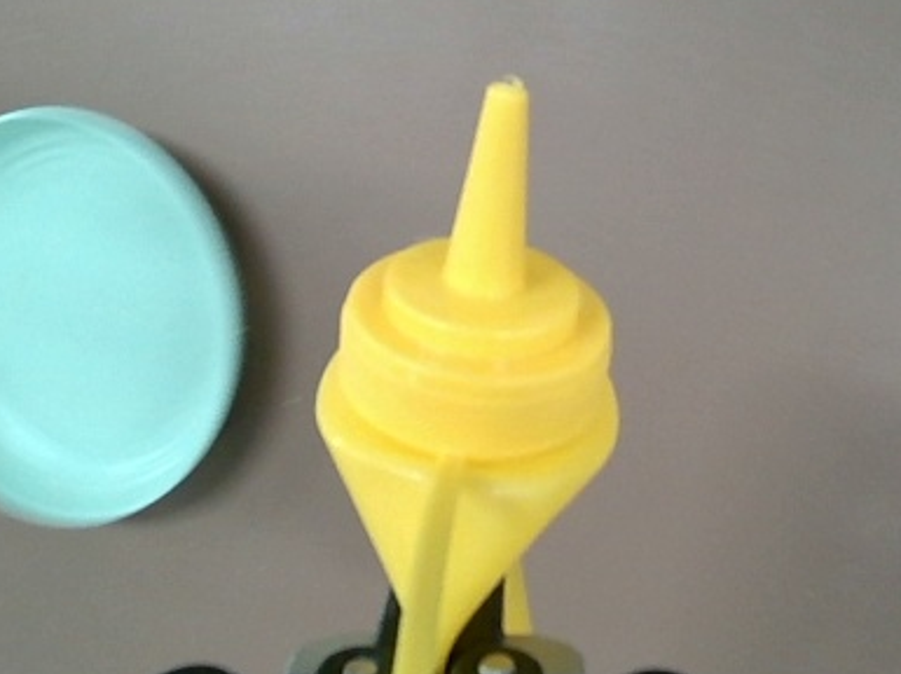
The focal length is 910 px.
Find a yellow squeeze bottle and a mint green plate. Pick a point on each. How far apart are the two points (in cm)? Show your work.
Yellow squeeze bottle: pixel (466, 391), depth ≈ 12.3 cm
Mint green plate: pixel (66, 326), depth ≈ 45.0 cm
Gap across the image ≈ 21.8 cm
Depth gap = 45.0 − 12.3 = 32.7 cm
Straight-line distance = √(gap across the image² + depth gap²) = √(21.8² + 32.7²) = 39.3 cm
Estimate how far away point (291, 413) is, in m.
0.43
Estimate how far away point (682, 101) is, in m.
0.36
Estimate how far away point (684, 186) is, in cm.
36.7
